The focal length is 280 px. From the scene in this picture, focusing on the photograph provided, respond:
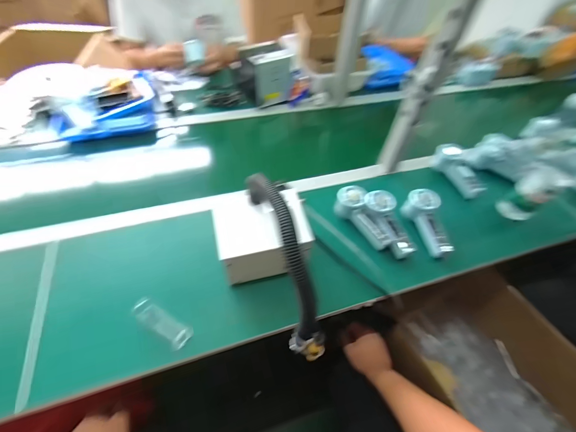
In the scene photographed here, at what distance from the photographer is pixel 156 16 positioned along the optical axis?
3.970 feet

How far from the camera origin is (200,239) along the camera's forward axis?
0.602 m

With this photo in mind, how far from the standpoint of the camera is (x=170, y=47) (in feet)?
3.608

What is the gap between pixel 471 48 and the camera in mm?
1282

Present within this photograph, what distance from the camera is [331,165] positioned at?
3.977 ft

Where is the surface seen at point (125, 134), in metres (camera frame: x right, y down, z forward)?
(-0.485, -0.243, 0.832)

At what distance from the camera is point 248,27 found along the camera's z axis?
1568 mm

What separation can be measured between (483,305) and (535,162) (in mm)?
426

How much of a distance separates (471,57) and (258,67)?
1114 mm

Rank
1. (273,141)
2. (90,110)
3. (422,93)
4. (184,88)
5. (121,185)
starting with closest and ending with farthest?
(422,93) → (90,110) → (184,88) → (273,141) → (121,185)

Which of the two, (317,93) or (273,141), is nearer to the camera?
(317,93)

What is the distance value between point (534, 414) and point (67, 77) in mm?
1701

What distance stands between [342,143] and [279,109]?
0.356 metres

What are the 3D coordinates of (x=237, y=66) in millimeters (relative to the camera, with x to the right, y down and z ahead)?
(-167, -493, 918)

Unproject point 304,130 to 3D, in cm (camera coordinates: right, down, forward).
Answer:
(6.5, -34.6, 112.5)

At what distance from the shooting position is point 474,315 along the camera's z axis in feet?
2.821

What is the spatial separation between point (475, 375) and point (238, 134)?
1.415m

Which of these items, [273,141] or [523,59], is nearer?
[273,141]

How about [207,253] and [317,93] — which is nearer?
[207,253]

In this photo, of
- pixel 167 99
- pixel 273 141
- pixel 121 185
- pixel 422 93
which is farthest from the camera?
pixel 121 185

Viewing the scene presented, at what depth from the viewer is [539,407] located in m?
0.792

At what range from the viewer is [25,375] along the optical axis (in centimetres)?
42.4

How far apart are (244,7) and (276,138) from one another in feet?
3.035
